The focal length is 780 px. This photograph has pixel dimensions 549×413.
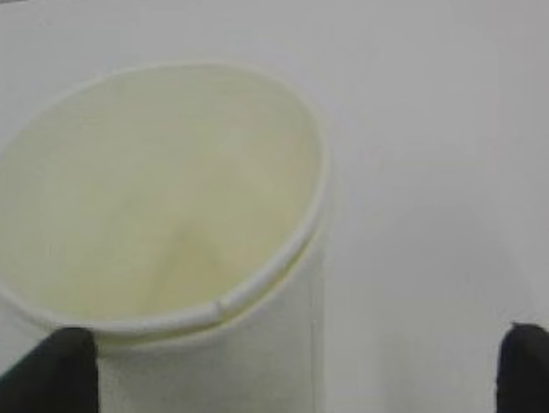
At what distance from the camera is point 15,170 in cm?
15.9

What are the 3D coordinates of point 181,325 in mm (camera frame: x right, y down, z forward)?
(-15, 19, 125)

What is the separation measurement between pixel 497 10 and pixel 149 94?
0.730ft

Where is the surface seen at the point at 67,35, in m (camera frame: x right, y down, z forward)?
(-0.100, -0.082, 0.374)

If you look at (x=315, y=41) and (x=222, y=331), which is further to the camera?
(x=315, y=41)

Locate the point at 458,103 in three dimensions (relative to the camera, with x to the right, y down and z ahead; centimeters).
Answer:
(7.1, -4.0, 30.1)

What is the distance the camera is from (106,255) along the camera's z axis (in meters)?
0.183

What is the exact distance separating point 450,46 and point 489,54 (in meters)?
0.017

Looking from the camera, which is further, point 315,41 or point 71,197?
point 315,41

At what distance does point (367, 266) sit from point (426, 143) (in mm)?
64

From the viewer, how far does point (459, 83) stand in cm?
31.1

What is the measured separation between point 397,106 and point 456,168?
43 mm

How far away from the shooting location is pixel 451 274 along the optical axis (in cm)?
23.9

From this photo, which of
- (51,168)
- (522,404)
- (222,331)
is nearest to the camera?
(522,404)

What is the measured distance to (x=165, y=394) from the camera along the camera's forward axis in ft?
0.458

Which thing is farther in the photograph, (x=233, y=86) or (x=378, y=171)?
(x=378, y=171)

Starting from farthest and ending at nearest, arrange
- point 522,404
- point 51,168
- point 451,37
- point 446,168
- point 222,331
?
point 451,37 > point 446,168 > point 51,168 > point 222,331 > point 522,404

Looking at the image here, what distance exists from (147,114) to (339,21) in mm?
197

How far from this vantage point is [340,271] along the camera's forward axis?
0.803 ft

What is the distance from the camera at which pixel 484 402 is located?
207 mm

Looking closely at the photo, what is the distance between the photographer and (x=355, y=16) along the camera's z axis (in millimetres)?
358

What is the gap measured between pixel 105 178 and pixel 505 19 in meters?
0.228

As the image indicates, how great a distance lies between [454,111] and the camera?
0.298m
